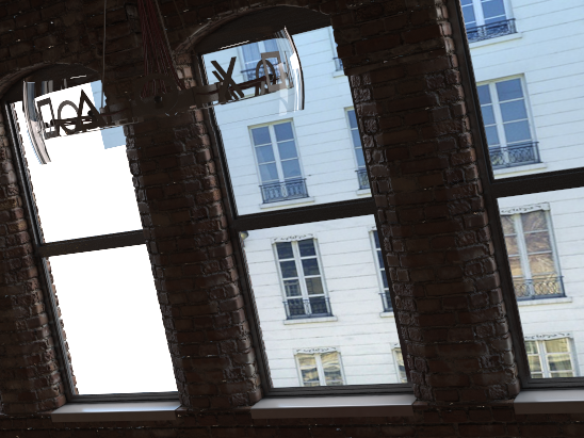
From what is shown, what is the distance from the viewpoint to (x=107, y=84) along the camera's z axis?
231 cm

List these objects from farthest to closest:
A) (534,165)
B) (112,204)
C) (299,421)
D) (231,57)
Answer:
(112,204), (299,421), (534,165), (231,57)

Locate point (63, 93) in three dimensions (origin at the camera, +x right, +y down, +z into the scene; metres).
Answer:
(-0.58, -0.32, 2.36)

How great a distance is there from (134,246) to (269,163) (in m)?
1.06

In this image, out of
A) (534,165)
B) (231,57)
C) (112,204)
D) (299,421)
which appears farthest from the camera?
(112,204)

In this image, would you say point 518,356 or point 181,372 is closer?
point 518,356

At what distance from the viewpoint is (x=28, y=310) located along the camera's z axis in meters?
5.99

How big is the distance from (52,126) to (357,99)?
102 inches

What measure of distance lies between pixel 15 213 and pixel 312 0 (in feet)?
8.14

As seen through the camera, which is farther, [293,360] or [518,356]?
[293,360]

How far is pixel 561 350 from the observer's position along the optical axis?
186 inches

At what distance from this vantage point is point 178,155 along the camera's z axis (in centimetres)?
522

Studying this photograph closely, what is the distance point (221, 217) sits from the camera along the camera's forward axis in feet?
17.4

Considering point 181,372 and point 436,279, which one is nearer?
point 436,279

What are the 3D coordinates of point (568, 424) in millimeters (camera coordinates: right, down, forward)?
(1298, 964, 4603)

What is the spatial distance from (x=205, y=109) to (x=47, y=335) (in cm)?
408

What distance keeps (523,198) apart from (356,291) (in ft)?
3.39

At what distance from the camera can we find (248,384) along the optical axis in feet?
17.7

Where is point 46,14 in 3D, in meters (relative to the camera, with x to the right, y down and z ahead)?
(-1.42, -1.19, 5.35)

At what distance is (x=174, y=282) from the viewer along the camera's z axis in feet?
17.7

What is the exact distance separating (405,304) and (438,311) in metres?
0.18

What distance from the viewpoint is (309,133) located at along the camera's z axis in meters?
5.07

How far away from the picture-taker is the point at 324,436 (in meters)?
5.18
